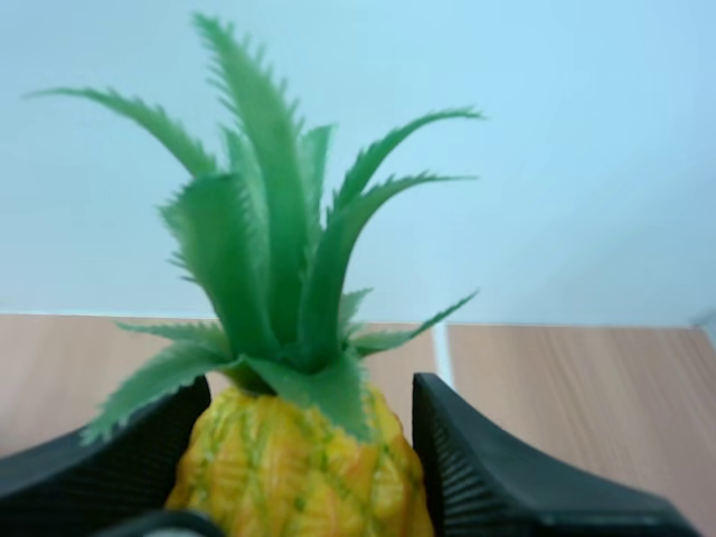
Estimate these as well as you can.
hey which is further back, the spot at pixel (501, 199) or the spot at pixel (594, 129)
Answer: The spot at pixel (501, 199)
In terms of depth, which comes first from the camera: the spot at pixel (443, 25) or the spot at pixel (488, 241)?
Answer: The spot at pixel (443, 25)
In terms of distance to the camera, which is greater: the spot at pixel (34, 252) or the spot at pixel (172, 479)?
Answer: The spot at pixel (34, 252)
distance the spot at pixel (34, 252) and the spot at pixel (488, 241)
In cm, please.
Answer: 33.5 cm
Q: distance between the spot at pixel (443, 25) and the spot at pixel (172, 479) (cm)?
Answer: 19.6 cm
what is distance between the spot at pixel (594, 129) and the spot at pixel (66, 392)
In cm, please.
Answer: 42.6 cm
